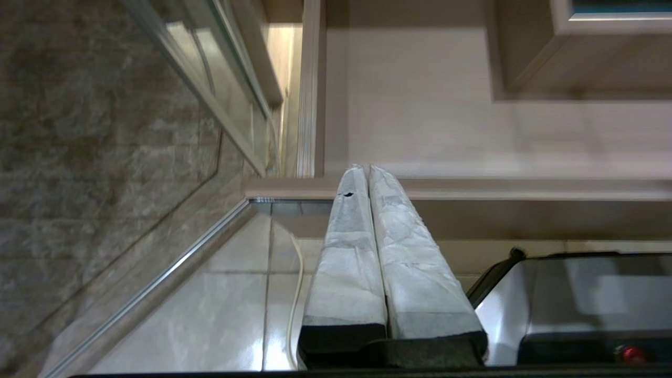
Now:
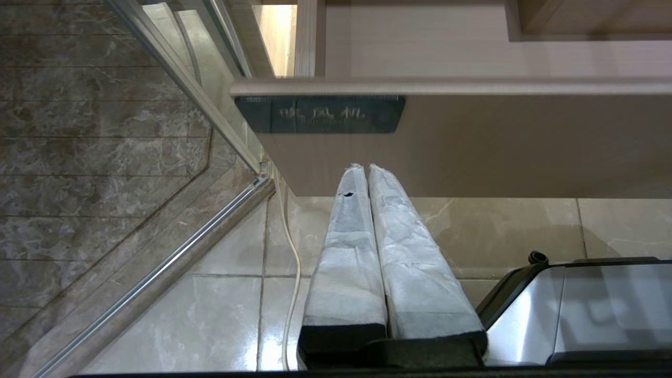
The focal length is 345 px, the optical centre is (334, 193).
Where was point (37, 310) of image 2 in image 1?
[59, 304]
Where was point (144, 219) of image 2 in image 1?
[158, 220]
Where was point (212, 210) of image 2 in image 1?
[222, 211]
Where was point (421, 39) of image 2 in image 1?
[411, 58]
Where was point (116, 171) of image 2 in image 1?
[132, 176]
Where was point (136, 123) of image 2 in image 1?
[151, 131]
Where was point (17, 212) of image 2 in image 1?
[41, 214]
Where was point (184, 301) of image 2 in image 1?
[195, 295]
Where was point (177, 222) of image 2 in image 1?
[189, 223]
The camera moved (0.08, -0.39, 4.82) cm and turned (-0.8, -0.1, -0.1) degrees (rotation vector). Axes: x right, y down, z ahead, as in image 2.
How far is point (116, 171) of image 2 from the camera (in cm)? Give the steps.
In image 1: (132, 176)
Lens distortion: small
Corrected for the turn = (132, 176) rotated by (0.8, 0.1, 0.1) degrees = (133, 171)
Disparity in x = 133 - 116 = 17 px
Pixels from centre = 133 - 334 = -201 px
Depth = (focal length * move right - pixels from centre * move ahead) / disparity = (345 * 0.08 - (-201) * 4.82) / 17 = (27.6 - (-968.82)) / 17 = 996.42 / 17 = 58.6 cm
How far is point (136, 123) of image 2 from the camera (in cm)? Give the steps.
In image 1: (151, 131)
Lens distortion: small
Corrected for the turn = (151, 131) rotated by (0.8, 0.1, 0.1) degrees = (151, 126)
Disparity in x = 151 - 136 = 15 px
Pixels from centre = 151 - 334 = -183 px
Depth = (focal length * move right - pixels from centre * move ahead) / disparity = (345 * 0.08 - (-183) * 4.82) / 15 = (27.6 - (-882.06)) / 15 = 909.66 / 15 = 60.6 cm
